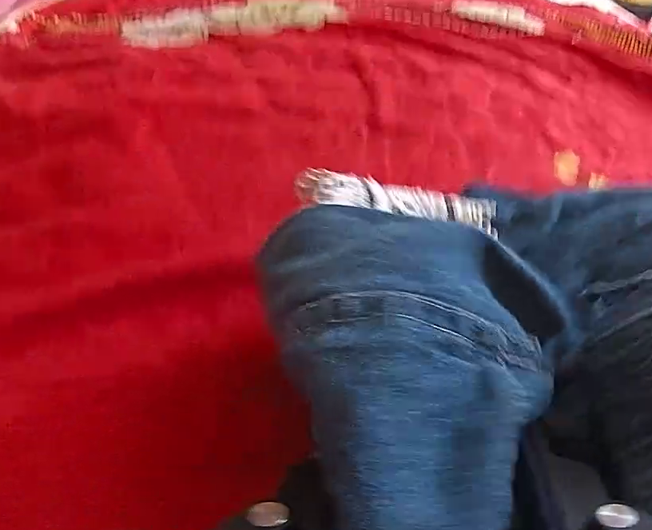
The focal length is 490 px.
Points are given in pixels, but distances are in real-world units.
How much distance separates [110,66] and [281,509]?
12.46 inches

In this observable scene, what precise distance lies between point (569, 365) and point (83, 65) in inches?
13.97

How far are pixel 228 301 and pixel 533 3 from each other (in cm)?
52.8

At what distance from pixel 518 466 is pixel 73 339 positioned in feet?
0.495

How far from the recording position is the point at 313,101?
10.65 inches

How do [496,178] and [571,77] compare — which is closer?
[496,178]

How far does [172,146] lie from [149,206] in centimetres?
4.3

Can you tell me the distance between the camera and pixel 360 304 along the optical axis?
10.4cm

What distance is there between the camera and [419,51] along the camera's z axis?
0.336m

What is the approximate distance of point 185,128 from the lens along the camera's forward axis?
24.6 cm

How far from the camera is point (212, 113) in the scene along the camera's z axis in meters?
0.256

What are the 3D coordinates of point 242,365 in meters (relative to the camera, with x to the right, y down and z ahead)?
(-0.028, 0.032, 0.155)

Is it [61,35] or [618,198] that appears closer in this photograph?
[618,198]

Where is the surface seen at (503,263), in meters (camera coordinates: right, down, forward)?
(0.047, -0.001, 0.125)

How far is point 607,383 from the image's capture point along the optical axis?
10.4 centimetres

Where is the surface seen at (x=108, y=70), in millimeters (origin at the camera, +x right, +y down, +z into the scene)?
(-153, -130, 292)

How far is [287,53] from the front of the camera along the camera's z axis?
318 mm

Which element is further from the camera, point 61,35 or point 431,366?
point 61,35

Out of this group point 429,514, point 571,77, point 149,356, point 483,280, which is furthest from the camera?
point 571,77

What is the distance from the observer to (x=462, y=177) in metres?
0.231

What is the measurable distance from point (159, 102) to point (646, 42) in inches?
19.71

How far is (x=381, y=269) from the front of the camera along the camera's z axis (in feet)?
0.362

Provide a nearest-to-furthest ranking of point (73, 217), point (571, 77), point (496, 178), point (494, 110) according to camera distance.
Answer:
1. point (73, 217)
2. point (496, 178)
3. point (494, 110)
4. point (571, 77)
